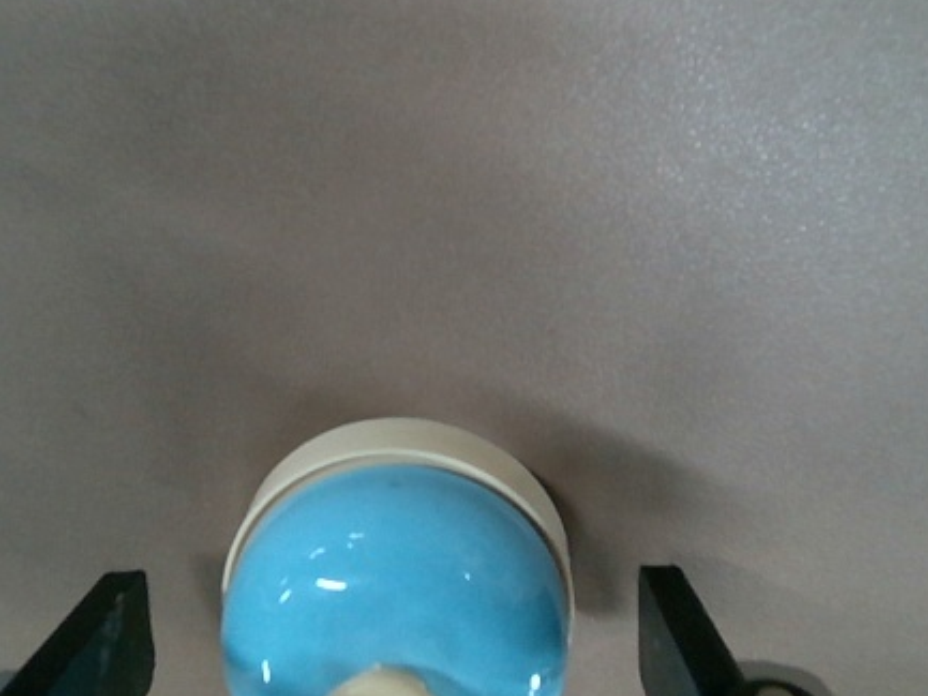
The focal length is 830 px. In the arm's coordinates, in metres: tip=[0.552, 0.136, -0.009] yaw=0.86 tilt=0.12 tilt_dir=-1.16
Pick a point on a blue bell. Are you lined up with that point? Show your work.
Blue bell: at (395, 611)
Where the gripper would land: (394, 583)
Error right in the picture ≈ 0.005 m
Error up in the picture ≈ 0.022 m (measured parallel to the ground, though from here the point appears below the landing spot)
Picture right, in the arm's axes = (cos(yaw), sin(yaw)) = (cos(0.86), sin(0.86)) = (0.652, 0.758)
Picture up, in the arm's axes = (-sin(yaw), cos(yaw)) = (-0.758, 0.652)
Move = error right × picture right + error up × picture up = 0.005 × (0.652, 0.758) + 0.022 × (-0.758, 0.652) = (-0.013, 0.018) m
Target = tip + move = (0.552, 0.136) + (-0.013, 0.018) = (0.539, 0.154) m
Length of the move = √((-0.013)² + 0.018²) = 0.022 m
Lined up (within 0.02 m)? 0.022 ≥ 0.02, so no
